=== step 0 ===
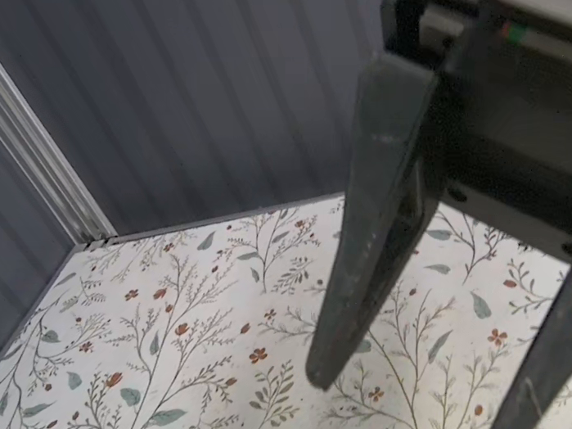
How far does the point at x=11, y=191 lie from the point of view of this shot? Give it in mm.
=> 755
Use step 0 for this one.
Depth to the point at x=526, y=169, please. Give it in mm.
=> 158
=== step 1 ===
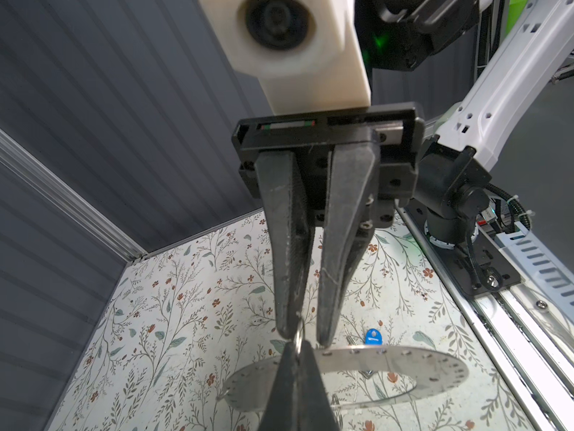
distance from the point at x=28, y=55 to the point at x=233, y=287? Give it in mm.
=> 545
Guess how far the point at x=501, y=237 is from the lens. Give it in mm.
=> 343
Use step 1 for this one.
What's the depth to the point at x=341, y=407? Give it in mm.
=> 292
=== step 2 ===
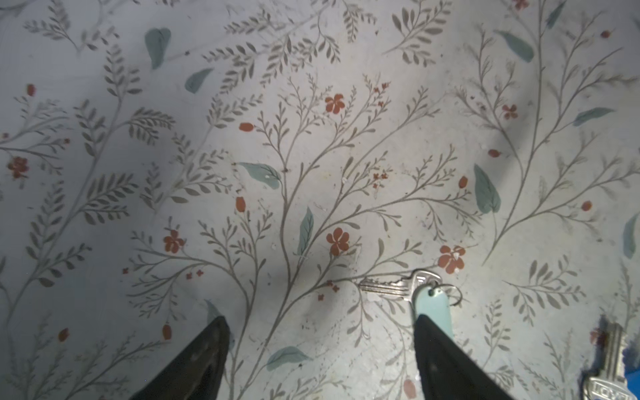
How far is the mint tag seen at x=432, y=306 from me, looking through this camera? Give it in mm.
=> 143
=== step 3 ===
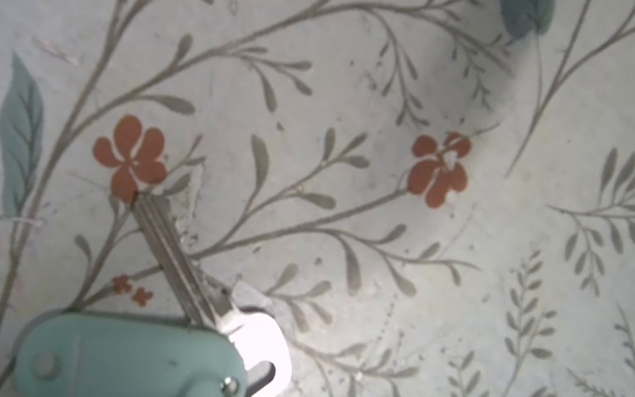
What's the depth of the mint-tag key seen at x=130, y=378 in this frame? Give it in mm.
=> 81
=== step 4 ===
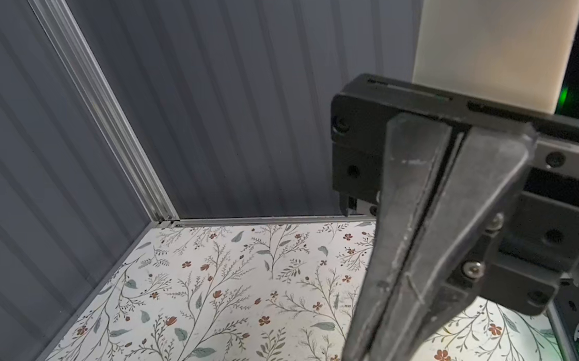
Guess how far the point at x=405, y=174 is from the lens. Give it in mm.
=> 104
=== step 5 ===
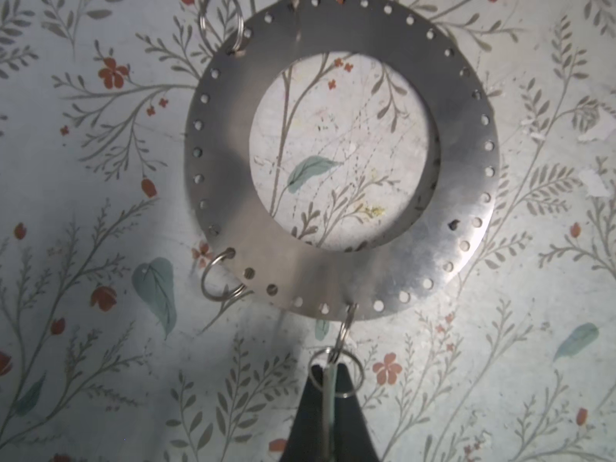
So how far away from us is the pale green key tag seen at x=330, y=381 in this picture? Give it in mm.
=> 81
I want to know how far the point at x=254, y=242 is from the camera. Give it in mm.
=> 123
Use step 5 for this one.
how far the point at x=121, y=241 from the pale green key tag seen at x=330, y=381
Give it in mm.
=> 112
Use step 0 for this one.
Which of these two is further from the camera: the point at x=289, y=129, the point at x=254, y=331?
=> point at x=289, y=129
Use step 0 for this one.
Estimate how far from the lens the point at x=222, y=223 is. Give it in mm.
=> 693
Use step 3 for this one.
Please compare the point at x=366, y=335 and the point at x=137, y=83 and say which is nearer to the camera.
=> point at x=137, y=83
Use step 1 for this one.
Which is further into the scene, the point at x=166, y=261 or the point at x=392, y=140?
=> point at x=166, y=261
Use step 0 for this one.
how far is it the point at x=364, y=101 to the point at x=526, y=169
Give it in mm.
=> 57
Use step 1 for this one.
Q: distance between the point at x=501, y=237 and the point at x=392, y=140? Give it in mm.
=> 348
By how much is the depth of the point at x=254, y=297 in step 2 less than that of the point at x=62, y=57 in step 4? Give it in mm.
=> 534
